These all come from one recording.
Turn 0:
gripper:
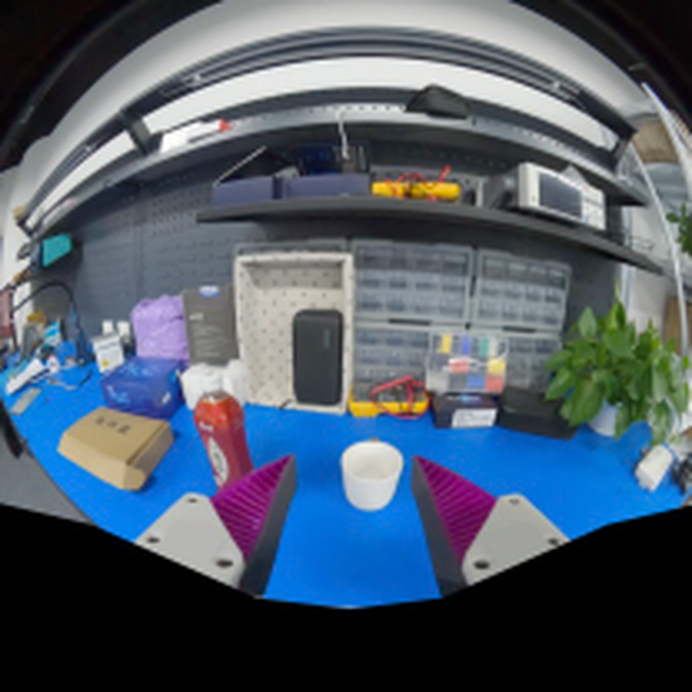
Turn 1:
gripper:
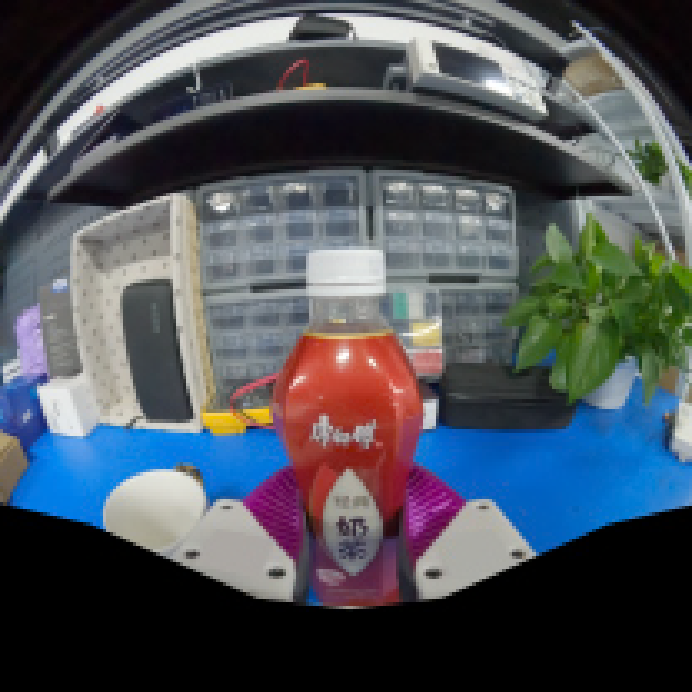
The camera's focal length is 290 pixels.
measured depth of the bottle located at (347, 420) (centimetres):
8.8
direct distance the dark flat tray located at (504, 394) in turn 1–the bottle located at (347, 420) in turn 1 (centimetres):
32.6
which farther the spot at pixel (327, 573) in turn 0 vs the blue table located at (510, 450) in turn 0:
blue table located at (510, 450) in turn 0
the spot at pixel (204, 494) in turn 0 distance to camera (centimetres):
39.8
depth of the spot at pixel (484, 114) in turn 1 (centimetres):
26.0
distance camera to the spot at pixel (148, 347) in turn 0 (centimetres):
68.1
